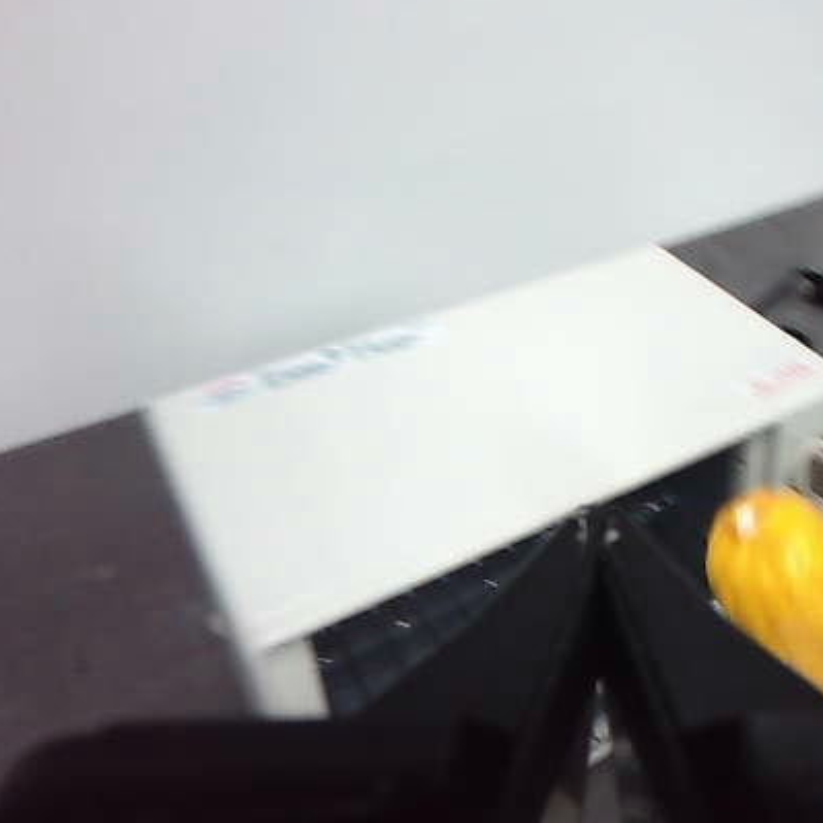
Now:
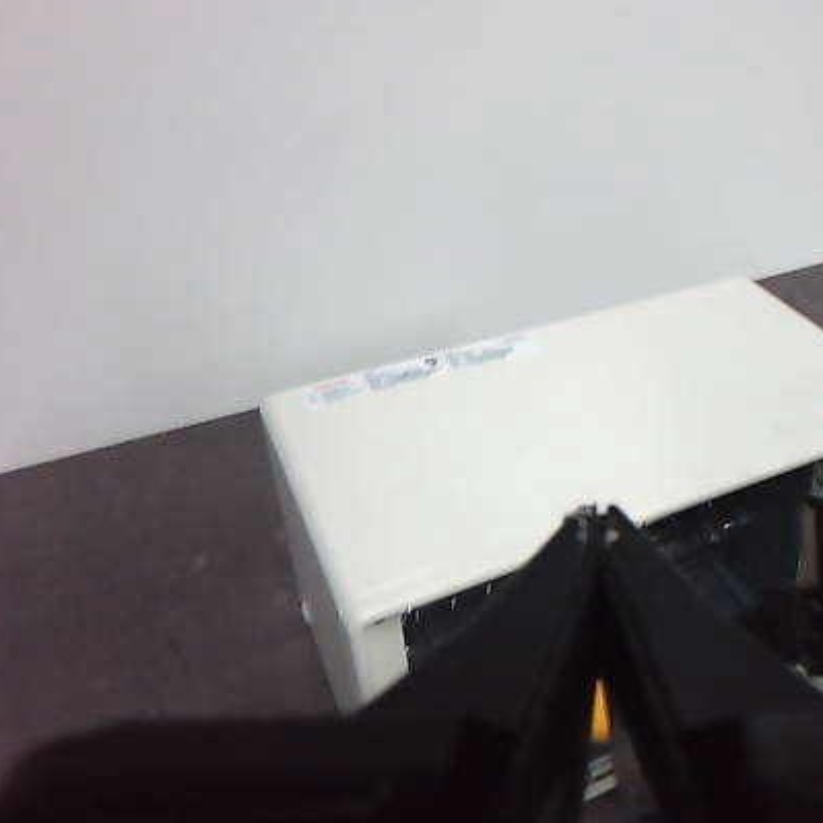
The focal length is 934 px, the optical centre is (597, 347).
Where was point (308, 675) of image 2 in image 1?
[223, 688]
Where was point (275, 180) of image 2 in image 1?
[159, 162]
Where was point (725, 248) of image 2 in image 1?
[644, 213]
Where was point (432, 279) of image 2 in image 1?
[339, 259]
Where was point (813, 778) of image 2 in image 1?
on the gripper
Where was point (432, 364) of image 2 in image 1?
[332, 357]
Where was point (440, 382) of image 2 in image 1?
[343, 377]
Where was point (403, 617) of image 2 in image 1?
[310, 637]
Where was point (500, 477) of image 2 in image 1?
[409, 480]
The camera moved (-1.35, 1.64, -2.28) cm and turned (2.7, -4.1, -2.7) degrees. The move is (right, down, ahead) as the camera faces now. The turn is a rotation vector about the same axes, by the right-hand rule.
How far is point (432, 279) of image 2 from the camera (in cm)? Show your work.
Same point in image 1: (339, 259)
Lens distortion: small
Without the rotation = (339, 259) rotated by (-2.7, 4.1, 2.7) degrees = (414, 294)
Shift in x = 414 − 432 = -18 px
Pixels from centre = 414 − 597 = -183 px
Depth = (focal length × move right − pixels from centre × move ahead) ÷ shift = (934 × (-1.35) − (-183) × (-2.28)) ÷ (-18) = (-1260.9 − 417.24) ÷ (-18) = -1678.14 ÷ (-18) = 93.2 cm
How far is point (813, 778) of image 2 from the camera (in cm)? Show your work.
Same point in image 1: it moves with the camera, so can't triangulate
Estimated depth ≈ 5.2 cm
